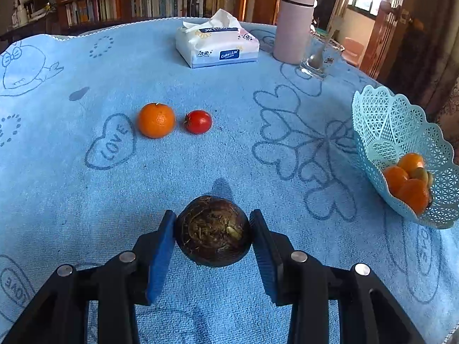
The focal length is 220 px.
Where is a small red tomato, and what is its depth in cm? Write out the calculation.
Pixel: (198, 121)
Edges: (184, 122), (212, 122)
Size in pixels = 212 − 184 = 28 px
Physical size ≈ 2.8 cm
Depth = focal length × physical size ÷ size in pixels = 220 × 2.8 ÷ 28 = 22.0 cm
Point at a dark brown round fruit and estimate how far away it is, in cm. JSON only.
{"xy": [213, 231], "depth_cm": 10.0}
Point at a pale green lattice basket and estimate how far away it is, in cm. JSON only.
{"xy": [392, 124], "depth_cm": 24.7}
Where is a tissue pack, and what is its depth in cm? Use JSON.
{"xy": [217, 43], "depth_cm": 30.8}
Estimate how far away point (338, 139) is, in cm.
24.7
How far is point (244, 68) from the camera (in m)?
0.333
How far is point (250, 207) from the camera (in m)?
0.181
